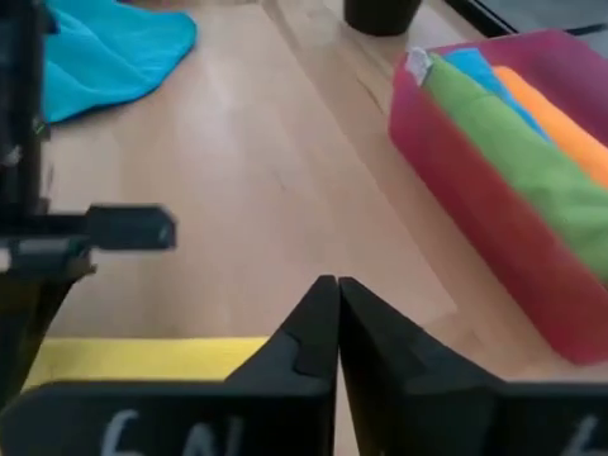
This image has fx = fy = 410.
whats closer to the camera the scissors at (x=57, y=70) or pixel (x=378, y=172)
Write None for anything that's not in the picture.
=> None
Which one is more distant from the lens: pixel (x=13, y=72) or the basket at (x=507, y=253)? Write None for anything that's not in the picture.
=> The basket at (x=507, y=253)
